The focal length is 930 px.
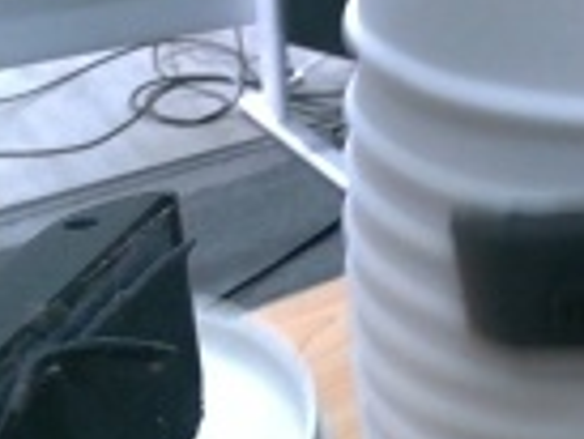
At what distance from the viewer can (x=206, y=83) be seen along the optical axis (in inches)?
96.31

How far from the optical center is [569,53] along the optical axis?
0.468 ft

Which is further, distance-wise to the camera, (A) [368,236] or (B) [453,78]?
(A) [368,236]

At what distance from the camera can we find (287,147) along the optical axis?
2.14 metres

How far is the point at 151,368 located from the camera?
93mm

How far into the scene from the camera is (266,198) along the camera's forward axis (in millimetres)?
1970

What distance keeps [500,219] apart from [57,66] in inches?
96.58

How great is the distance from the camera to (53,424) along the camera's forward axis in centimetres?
7.8

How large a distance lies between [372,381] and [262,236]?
165.5 centimetres

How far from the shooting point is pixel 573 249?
0.15 metres

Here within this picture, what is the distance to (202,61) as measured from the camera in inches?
100.35

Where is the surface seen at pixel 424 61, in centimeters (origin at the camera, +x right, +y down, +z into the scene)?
(2.3, -2.7, 15.6)

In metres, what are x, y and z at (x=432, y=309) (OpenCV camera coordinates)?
(0.027, 0.017, 0.173)

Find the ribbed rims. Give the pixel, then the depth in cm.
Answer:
(560,424), 17.2 cm

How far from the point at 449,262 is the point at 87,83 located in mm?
2342

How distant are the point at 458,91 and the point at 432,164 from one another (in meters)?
0.01
